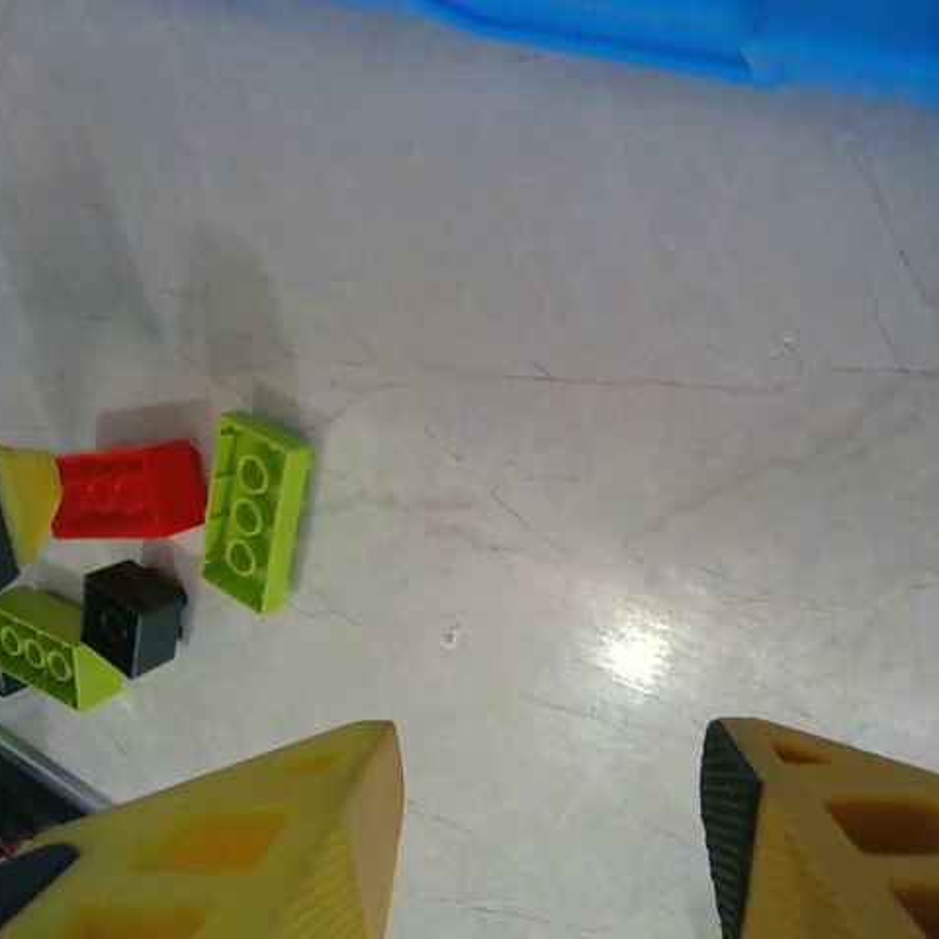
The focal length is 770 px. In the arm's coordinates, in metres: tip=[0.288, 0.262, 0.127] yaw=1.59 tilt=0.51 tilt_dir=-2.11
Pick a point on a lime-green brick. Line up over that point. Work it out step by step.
Lime-green brick: pixel (261, 470)
Where the gripper would land: (744, 529)
Offset right in the image ≈ -0.156 m
Offset up in the image ≈ 0.005 m
Image right, in the arm's axes = (cos(yaw), sin(yaw)) = (cos(1.59), sin(1.59)) = (-0.019, 1.000)
Image up, in the arm's axes = (-sin(yaw), cos(yaw)) = (-1.000, -0.019)
Move = offset right · image right + offset up · image up = -0.156 · (-0.019, 1.000) + 0.005 · (-1.000, -0.019) = (-0.002, -0.156) m
New position = tip + move = (0.288, 0.262) + (-0.002, -0.156) = (0.286, 0.106) m
Distance to move = √((-0.002)² + (-0.156)²) = 0.156 m
Already lined up (within 0.02 m)? 0.156 ≥ 0.02, so no
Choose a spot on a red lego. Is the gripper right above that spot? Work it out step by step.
Red lego: pixel (130, 490)
Where the gripper would land: (744, 529)
Offset right in the image ≈ -0.206 m
Offset up in the image ≈ -0.003 m
Image right, in the arm's axes = (cos(yaw), sin(yaw)) = (cos(1.59), sin(1.59)) = (-0.019, 1.000)
Image up, in the arm's axes = (-sin(yaw), cos(yaw)) = (-1.000, -0.019)
Move = offset right · image right + offset up · image up = -0.206 · (-0.019, 1.000) + (-0.003) · (-1.000, -0.019) = (0.007, -0.206) m
New position = tip + move = (0.288, 0.262) + (0.007, -0.206) = (0.295, 0.056) m
Distance to move = √(0.007² + (-0.206)²) = 0.206 m
Lined up (within 0.02 m)? 0.206 ≥ 0.02, so no
